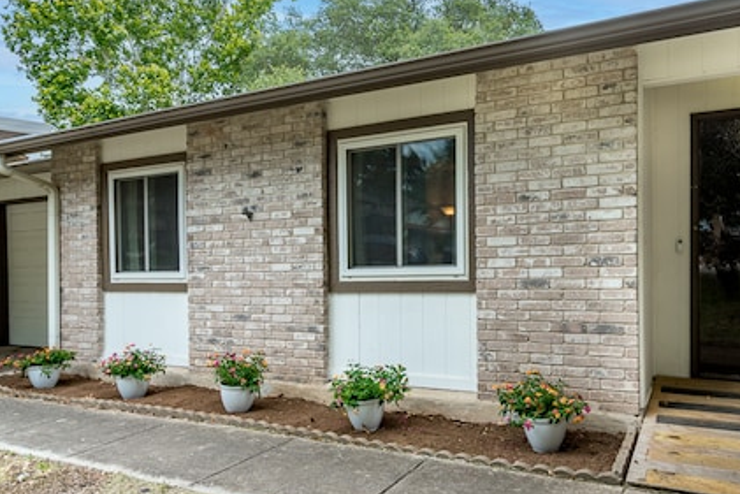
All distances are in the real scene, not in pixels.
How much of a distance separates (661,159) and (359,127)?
255cm

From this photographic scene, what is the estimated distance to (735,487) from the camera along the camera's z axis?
103 inches

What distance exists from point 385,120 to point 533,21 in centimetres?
1842

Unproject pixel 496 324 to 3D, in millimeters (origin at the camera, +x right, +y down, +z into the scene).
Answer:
(920, 556, 3973)

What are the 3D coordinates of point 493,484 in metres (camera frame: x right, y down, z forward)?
(0.68, 1.29, 3.02)

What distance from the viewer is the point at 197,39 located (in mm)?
15609

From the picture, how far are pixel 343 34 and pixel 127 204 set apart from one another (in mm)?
15936

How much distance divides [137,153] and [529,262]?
14.3 ft

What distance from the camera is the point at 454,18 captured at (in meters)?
20.3

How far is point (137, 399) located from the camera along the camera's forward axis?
5.37 m

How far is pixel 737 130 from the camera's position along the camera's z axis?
13.7ft

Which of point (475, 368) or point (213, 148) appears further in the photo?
point (213, 148)

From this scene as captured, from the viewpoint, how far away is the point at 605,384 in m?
3.57

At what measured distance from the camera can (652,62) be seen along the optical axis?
3545 mm

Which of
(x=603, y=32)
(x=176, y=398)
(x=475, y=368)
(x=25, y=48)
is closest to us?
(x=603, y=32)

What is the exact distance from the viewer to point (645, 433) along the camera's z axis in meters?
3.36

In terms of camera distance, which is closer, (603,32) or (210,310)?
(603,32)

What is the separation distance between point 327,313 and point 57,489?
2.18 meters

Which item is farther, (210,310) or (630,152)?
(210,310)

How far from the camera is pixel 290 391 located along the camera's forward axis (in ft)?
16.4

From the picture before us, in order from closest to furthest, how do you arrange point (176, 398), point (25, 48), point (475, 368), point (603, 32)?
point (603, 32) < point (475, 368) < point (176, 398) < point (25, 48)

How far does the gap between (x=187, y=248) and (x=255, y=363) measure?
5.21 feet

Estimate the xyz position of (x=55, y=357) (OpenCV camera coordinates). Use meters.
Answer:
(-3.14, 1.12, 6.13)
